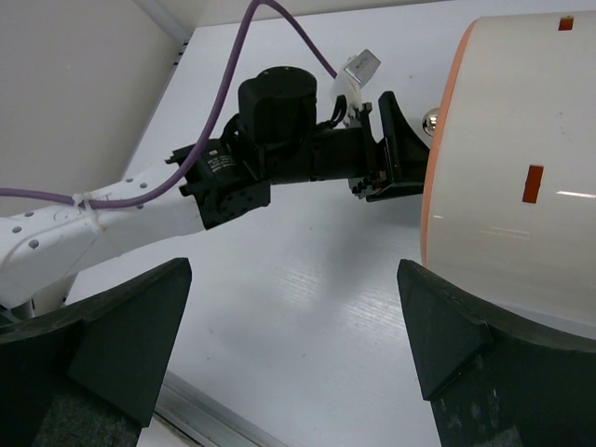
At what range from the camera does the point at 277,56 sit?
2.361 ft

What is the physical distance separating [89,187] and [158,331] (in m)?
0.820

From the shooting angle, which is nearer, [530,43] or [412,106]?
[530,43]

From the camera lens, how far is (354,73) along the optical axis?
40.0 cm

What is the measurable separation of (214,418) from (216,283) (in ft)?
0.642

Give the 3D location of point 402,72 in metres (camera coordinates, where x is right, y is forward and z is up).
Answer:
(0.152, 0.575, 0.235)

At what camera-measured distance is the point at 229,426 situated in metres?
0.499

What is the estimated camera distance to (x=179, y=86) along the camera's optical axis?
835 mm

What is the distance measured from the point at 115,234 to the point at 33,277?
0.070 metres

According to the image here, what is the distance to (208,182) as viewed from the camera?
0.322m

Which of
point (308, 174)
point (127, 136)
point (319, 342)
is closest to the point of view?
point (308, 174)

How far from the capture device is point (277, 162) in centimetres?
34.9

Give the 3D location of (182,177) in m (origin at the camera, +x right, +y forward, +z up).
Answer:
(-0.110, 0.324, 0.039)

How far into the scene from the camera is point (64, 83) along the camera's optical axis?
2.404ft

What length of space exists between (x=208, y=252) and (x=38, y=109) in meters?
0.453

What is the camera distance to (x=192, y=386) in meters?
0.547

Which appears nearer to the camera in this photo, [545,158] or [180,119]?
[545,158]

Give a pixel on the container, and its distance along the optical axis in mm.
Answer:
(522, 168), 212 mm
